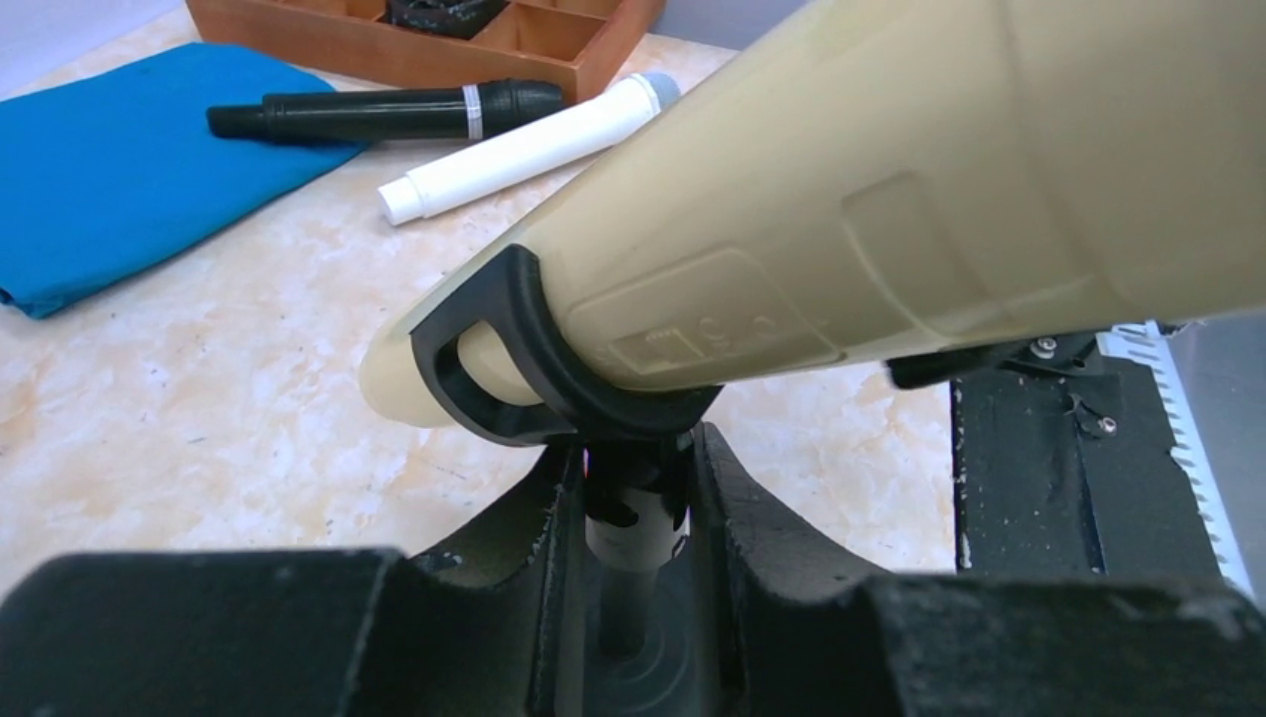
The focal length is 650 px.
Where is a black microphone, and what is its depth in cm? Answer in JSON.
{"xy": [481, 111], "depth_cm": 45.1}
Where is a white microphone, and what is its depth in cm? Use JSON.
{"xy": [499, 163], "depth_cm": 42.6}
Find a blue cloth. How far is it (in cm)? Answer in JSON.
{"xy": [124, 182], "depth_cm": 39.1}
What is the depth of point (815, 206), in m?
0.067
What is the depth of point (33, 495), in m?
0.284
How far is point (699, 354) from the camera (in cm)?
9.1
